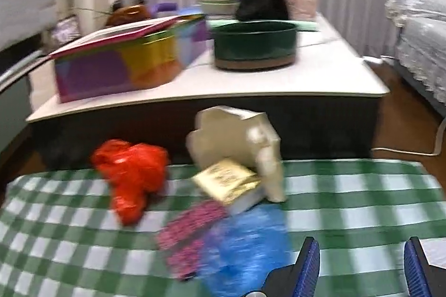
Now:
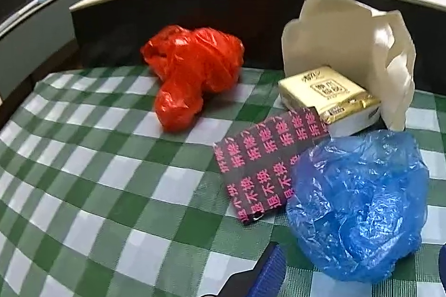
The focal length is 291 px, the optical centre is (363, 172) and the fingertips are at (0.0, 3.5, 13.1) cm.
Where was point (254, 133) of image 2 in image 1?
[179, 222]
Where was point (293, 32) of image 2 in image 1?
[196, 140]
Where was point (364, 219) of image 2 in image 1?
[246, 270]
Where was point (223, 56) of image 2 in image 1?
[152, 166]
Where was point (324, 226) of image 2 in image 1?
[224, 276]
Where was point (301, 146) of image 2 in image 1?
[209, 226]
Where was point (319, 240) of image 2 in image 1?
[222, 286]
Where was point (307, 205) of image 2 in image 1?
[212, 266]
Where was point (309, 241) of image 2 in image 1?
[217, 287]
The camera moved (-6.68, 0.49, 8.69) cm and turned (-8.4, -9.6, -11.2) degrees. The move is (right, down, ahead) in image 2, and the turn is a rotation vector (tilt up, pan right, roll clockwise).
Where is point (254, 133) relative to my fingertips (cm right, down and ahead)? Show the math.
Match in image 1: (179, 222)
Lens distortion: too large to triangulate
Estimated depth: about 16.9 cm
Right of the camera: about -6.7 cm
Down from the camera: about -2.4 cm
Offset = (right, down, depth) - fingertips = (-6.7, -2.4, 16.9) - (0.0, 3.5, 13.1) = (-6.7, -5.9, 3.8) cm
Would closing now pinch that exact spot? no
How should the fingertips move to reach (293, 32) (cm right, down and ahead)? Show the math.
Match in image 1: (196, 140)
Lens distortion: too large to triangulate
Estimated depth: about 22.1 cm
Right of the camera: about -5.9 cm
Down from the camera: about -11.8 cm
Offset = (right, down, depth) - fingertips = (-5.9, -11.8, 22.1) - (0.0, 3.5, 13.1) = (-5.9, -15.3, 9.0) cm
Would closing now pinch that exact spot? no
